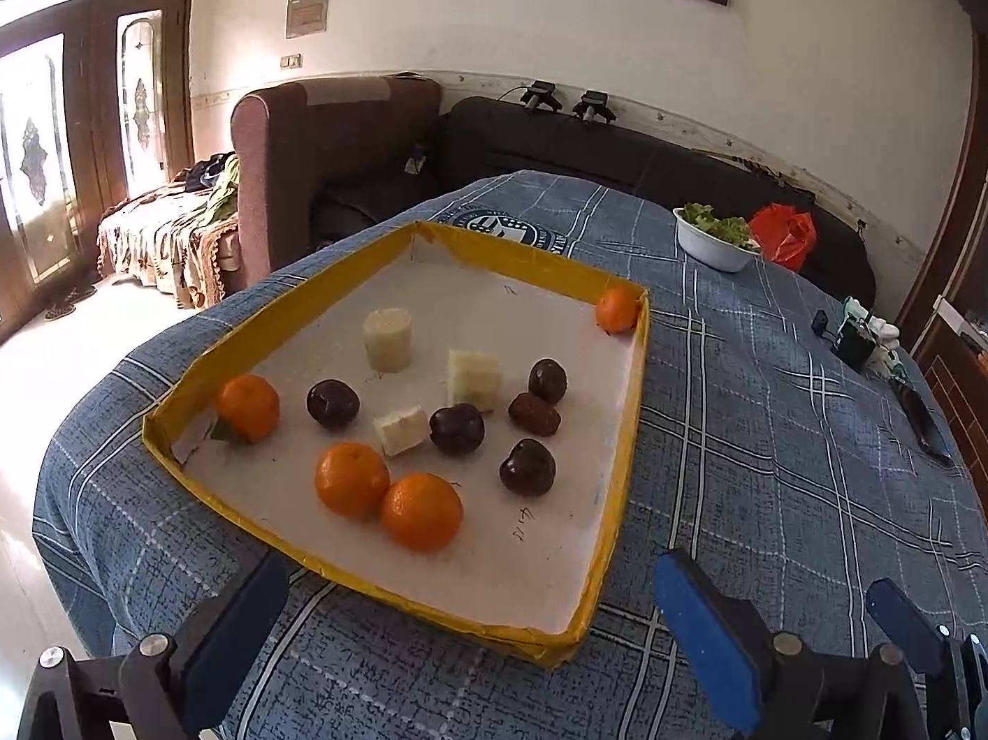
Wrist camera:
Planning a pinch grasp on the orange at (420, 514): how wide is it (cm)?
Close to 3 centimeters.

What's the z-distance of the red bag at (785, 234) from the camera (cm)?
About 85 centimeters.

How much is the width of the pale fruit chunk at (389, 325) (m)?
My estimate is 0.03 meters.

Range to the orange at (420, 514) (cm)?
That's 18 centimeters.

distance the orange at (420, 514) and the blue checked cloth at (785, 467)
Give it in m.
Straight line: 0.28 meters.

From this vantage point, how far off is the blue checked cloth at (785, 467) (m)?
It's roughly 0.27 meters from the lens.

